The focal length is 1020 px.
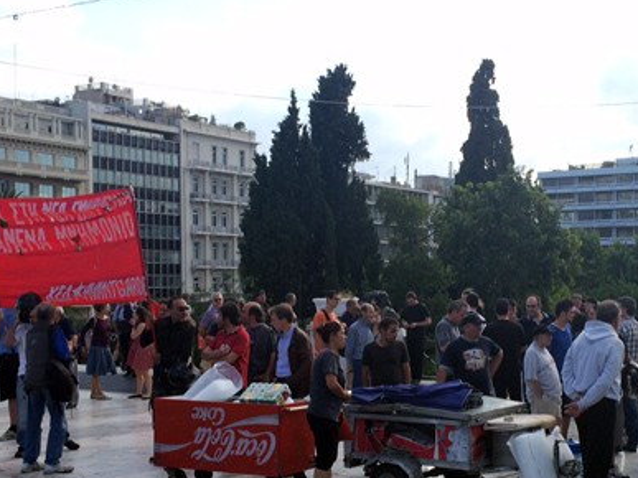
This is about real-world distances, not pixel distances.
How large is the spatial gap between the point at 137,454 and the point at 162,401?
2748 mm

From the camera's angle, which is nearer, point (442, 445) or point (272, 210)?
point (442, 445)

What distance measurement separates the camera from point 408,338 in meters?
15.5

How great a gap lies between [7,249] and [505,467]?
6982 mm

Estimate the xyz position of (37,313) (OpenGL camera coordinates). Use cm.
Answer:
(-302, -81, -1139)

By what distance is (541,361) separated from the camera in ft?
35.1

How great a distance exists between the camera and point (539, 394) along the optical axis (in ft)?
35.2

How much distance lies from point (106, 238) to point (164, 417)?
3.70m

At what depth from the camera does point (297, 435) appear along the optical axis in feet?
32.0

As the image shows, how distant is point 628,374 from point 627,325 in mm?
1875

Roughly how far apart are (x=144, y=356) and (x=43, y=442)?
5223 mm

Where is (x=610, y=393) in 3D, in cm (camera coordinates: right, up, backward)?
(237, -126, -810)

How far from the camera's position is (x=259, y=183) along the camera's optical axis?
213ft

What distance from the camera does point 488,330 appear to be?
1275cm

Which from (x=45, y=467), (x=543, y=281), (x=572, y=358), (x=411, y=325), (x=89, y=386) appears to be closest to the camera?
(x=572, y=358)

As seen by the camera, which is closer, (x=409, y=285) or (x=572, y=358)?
(x=572, y=358)

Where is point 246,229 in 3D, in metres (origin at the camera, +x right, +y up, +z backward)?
(-4.53, 0.57, -65.46)

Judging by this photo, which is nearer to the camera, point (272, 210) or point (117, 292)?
point (117, 292)

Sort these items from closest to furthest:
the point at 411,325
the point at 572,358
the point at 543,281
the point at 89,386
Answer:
the point at 572,358 → the point at 411,325 → the point at 89,386 → the point at 543,281

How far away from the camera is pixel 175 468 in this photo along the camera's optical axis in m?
10.4

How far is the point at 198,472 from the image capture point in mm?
10669

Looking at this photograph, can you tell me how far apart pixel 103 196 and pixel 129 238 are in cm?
67

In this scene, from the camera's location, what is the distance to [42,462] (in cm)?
1198
